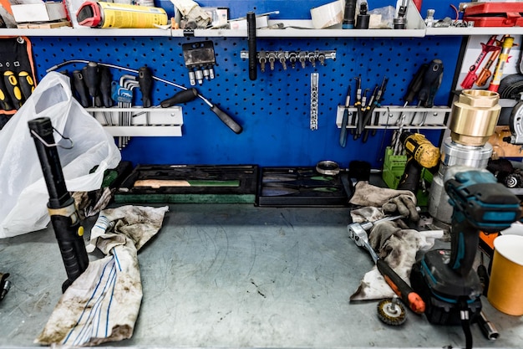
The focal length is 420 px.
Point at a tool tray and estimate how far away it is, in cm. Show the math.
Pixel: (195, 187)
Edges: (118, 188), (256, 180)
Size in the image = √((256 − 118)² + (188 − 180)²) = 138 px
Actual size ≈ 34.8 cm
Depth = focal length × actual size / size in the image = 420 × 34.8 / 138 = 105.9 cm
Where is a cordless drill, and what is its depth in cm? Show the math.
Pixel: (457, 261)
Edges: (435, 323), (489, 172)
Size in the image = √((489 − 435)² + (323 − 172)²) = 160 px
Actual size ≈ 24.7 cm
Depth = focal length × actual size / size in the image = 420 × 24.7 / 160 = 64.8 cm
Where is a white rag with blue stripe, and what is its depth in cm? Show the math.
Pixel: (105, 284)
Edges: (72, 346), (147, 207)
Size in the image = √((147 − 72)² + (346 − 207)²) = 158 px
Actual size ≈ 27.5 cm
Depth = focal length × actual size / size in the image = 420 × 27.5 / 158 = 73.1 cm
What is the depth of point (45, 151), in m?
0.656
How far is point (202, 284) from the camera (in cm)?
76.0
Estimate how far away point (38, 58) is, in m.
1.023
